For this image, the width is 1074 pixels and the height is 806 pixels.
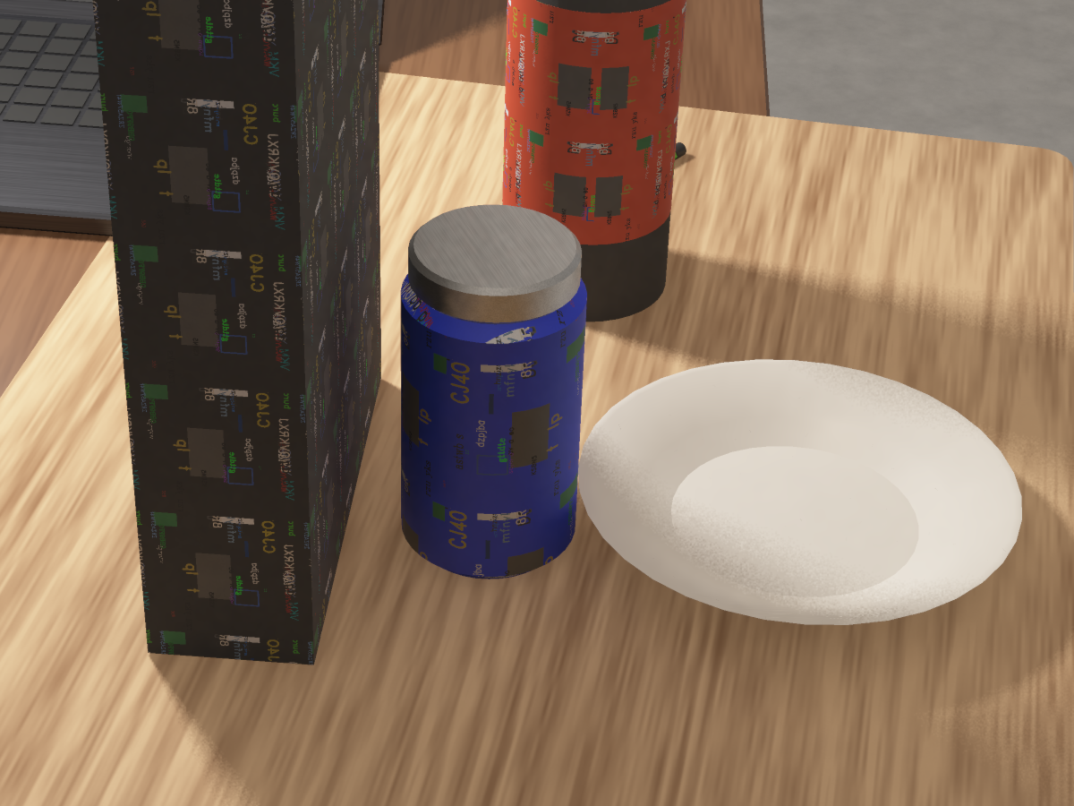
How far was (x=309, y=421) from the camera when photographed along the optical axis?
784 millimetres

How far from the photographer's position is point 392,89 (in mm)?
1216

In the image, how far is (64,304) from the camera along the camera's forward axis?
3.393 feet

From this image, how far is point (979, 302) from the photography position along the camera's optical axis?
3.476 ft

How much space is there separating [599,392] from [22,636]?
0.272 meters

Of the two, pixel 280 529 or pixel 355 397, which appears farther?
pixel 355 397

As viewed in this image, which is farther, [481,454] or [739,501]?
[739,501]

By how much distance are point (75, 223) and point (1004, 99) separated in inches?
94.04

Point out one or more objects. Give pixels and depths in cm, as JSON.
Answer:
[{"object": "jar", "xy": [491, 390], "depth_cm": 82.7}]

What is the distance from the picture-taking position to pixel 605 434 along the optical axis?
92.9 centimetres

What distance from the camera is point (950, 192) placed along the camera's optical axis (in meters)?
1.143

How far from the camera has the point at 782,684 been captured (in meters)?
0.839

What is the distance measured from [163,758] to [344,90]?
0.788ft

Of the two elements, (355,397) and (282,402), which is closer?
(282,402)

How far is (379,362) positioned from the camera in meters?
0.980

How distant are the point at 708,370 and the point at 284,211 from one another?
0.929ft

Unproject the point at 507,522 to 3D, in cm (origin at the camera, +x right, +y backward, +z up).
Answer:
(-1.1, -86.1, -4.4)

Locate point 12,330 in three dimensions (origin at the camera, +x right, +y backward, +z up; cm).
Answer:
(-23.0, -101.7, 3.2)
